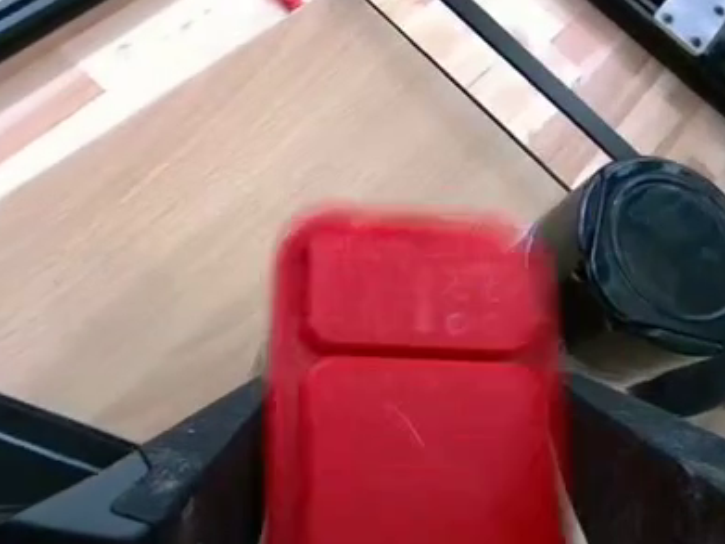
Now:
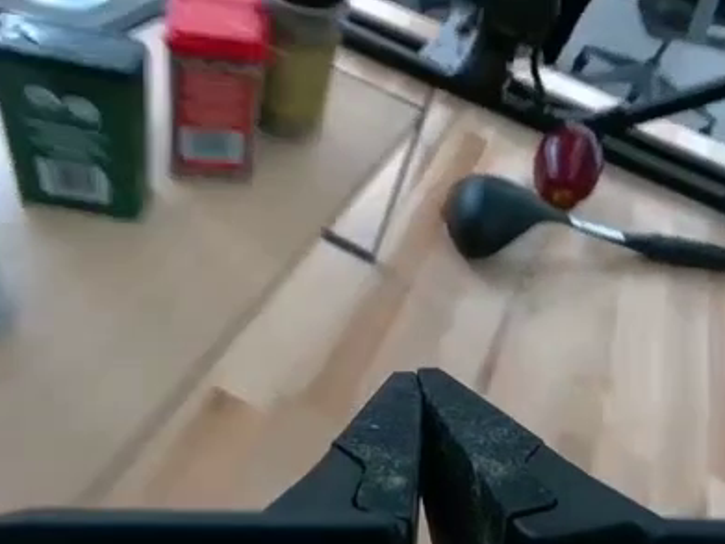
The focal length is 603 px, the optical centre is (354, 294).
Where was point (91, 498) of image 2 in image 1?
out of view
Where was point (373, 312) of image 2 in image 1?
hidden
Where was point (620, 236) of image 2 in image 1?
out of view
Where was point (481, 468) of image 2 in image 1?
on the gripper
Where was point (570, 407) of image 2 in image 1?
out of view
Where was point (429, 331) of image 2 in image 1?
hidden
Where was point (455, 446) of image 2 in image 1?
on the gripper
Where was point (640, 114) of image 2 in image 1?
out of view
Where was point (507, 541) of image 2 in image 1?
on the gripper
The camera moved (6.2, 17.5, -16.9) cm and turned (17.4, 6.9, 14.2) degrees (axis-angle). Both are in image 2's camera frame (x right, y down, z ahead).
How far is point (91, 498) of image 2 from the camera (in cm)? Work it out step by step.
Same point in image 1: out of view, so can't triangulate
Estimated depth ≈ 20.4 cm
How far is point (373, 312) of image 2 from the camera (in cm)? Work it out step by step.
Same point in image 1: hidden, so can't triangulate
Estimated depth ≈ 48.5 cm
